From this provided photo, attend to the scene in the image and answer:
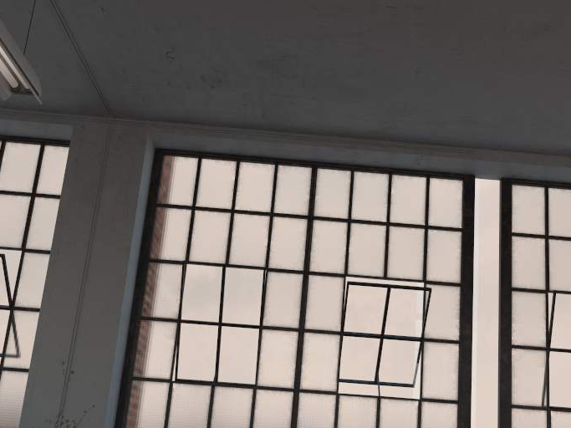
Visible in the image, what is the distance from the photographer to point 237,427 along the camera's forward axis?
5.32m

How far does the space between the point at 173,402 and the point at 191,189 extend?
5.44ft

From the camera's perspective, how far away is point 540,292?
18.4 ft

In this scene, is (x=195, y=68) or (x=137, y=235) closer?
(x=195, y=68)

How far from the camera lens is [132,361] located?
5.46 meters

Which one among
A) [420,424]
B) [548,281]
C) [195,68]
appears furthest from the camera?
[548,281]

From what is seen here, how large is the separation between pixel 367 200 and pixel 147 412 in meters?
2.32

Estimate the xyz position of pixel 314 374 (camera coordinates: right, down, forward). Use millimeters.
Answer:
(216, 1194, 5436)

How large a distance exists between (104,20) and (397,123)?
2.12m

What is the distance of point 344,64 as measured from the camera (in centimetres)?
473

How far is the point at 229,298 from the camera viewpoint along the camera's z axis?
5569mm

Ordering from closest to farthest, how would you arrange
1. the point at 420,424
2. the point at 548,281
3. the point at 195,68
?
1. the point at 195,68
2. the point at 420,424
3. the point at 548,281

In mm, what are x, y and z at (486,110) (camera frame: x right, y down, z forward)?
(1389, -715, 5102)

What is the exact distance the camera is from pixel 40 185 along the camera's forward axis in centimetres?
596

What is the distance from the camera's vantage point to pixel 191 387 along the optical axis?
17.8ft

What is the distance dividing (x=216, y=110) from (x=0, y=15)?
154 cm

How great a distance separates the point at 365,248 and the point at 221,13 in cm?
222

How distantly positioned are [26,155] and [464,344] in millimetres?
3724

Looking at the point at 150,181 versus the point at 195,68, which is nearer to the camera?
the point at 195,68

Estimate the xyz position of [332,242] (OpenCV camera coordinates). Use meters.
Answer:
(0.37, 0.23, 5.78)

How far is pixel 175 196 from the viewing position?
19.4 feet

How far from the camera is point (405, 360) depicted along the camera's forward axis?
561cm
